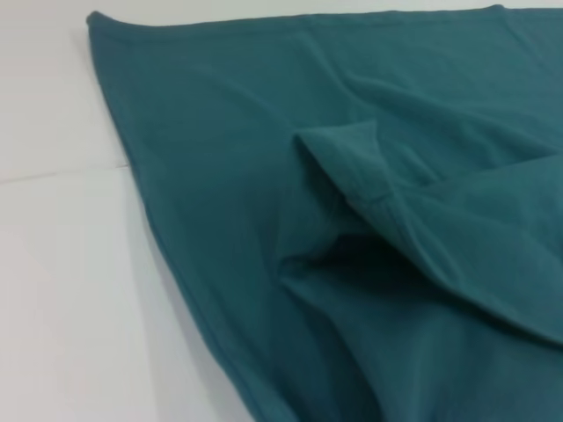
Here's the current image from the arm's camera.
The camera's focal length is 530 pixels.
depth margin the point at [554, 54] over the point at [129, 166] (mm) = 168
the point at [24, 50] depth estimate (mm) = 397
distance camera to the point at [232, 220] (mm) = 303
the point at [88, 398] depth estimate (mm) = 220
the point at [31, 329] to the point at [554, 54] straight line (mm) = 480
